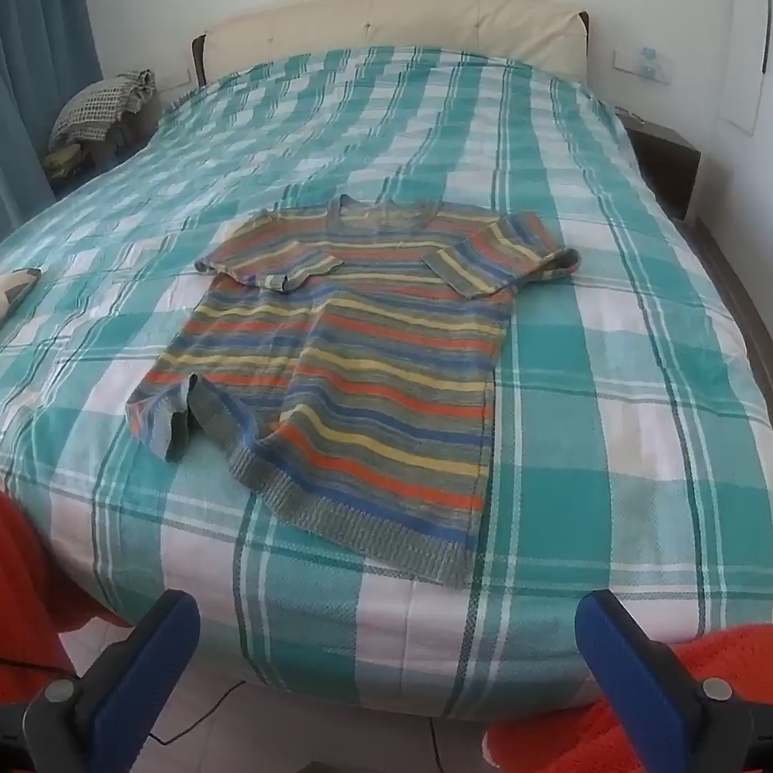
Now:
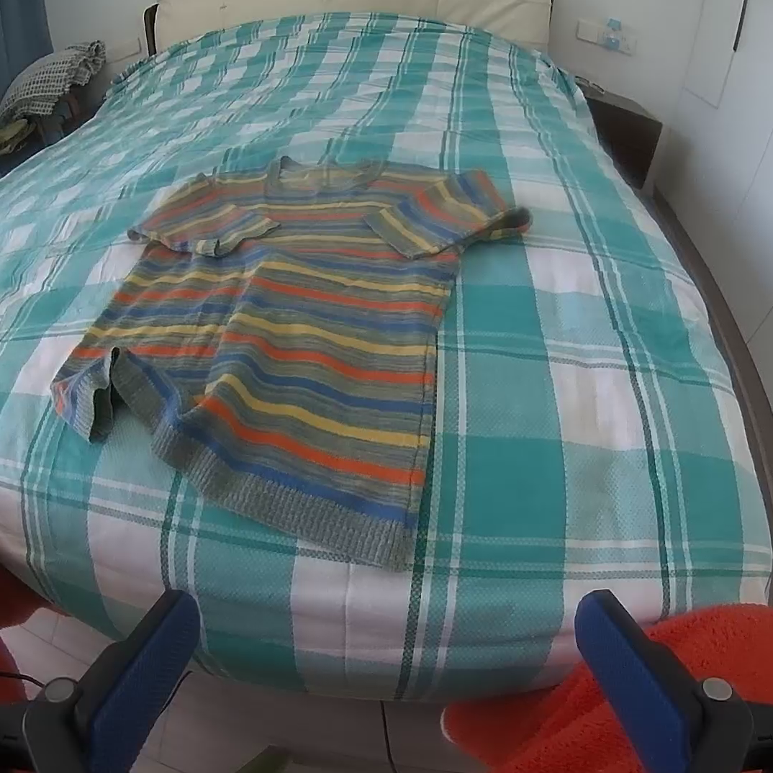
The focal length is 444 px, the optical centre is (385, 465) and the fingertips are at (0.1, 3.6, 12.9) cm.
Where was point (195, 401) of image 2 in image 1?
[271, 428]
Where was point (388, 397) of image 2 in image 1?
[450, 429]
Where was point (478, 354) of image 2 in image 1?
[533, 390]
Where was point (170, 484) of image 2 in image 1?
[245, 503]
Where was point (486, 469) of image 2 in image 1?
[539, 497]
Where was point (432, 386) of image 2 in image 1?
[491, 420]
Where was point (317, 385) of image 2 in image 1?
[385, 417]
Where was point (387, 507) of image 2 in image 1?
[449, 530]
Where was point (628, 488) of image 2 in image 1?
[669, 515]
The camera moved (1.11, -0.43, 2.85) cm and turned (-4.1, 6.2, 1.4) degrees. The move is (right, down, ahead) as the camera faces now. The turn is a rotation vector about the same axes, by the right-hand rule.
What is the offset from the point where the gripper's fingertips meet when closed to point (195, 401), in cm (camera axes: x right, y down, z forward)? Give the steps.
Match in image 1: (271, 428)
Lens distortion: too large to triangulate
Estimated depth ≈ 31.7 cm
Right of the camera ≈ -14.6 cm
Down from the camera ≈ -4.9 cm
From the fingertips = (right, down, depth) - fingertips = (-14.6, -4.9, 31.7) - (0.1, 3.6, 12.9) = (-14.7, -8.5, 18.8) cm
Would the fingertips close on that exact spot? no
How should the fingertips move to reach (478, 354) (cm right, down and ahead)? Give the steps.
Match in image 1: (533, 390)
Lens distortion: small
Without the rotation = (533, 390) rotated by (4.1, -6.2, -1.4) degrees = (481, 357)
Parallax in x = 481 - 478 = 3 px, too small to triangulate
Estimated depth ≈ 34.5 cm
Right of the camera ≈ 7.5 cm
Down from the camera ≈ -9.0 cm
From the fingertips = (right, down, depth) - fingertips = (7.5, -9.0, 34.5) - (0.1, 3.6, 12.9) = (7.4, -12.6, 21.6) cm
Would the fingertips close on that exact spot? no
